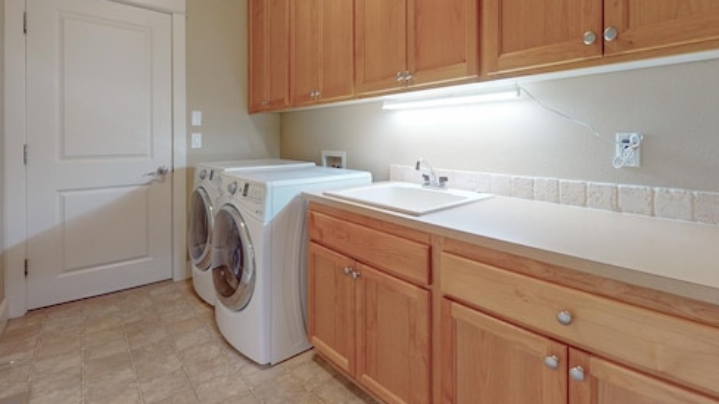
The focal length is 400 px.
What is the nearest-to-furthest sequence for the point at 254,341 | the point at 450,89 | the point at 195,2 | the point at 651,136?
the point at 651,136
the point at 450,89
the point at 254,341
the point at 195,2

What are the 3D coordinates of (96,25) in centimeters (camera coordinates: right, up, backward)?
(-175, 118, -280)

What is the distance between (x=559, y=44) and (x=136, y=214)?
2.95m

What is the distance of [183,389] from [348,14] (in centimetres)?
195

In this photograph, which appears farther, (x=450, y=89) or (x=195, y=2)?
(x=195, y=2)

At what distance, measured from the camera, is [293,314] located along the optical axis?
6.75ft

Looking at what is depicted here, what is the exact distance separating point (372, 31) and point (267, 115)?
1856 millimetres

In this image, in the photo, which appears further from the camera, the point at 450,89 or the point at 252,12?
the point at 252,12

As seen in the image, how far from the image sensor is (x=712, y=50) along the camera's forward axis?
0.95 metres

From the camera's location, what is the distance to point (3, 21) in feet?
8.11

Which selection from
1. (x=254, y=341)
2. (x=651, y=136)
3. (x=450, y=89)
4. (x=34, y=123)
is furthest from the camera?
(x=34, y=123)

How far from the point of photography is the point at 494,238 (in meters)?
1.08

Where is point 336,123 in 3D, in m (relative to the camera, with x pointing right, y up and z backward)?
(-0.15, 0.56, -2.86)

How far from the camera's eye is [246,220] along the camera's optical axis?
6.70 ft

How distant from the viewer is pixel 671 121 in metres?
1.23

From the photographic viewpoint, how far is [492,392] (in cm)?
112

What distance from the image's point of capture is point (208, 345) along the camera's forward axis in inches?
87.1

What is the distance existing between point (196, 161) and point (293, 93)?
3.66 ft

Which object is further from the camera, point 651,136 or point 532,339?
point 651,136

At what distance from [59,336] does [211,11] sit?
2.45 meters

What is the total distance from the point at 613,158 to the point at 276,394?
1676 millimetres

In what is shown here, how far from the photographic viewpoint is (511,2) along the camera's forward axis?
1311mm

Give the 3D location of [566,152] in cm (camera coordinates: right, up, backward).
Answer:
(82, 19, -151)
